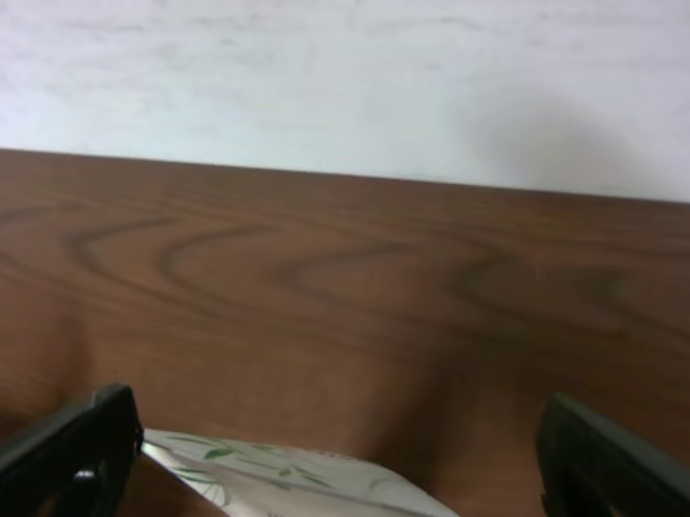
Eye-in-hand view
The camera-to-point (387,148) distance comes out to 36.8cm.
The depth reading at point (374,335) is 32.6cm.
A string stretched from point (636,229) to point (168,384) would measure 35.4cm.
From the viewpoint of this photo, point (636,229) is 34.3cm away.
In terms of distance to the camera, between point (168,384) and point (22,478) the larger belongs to point (168,384).
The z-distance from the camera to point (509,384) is 29.7cm.
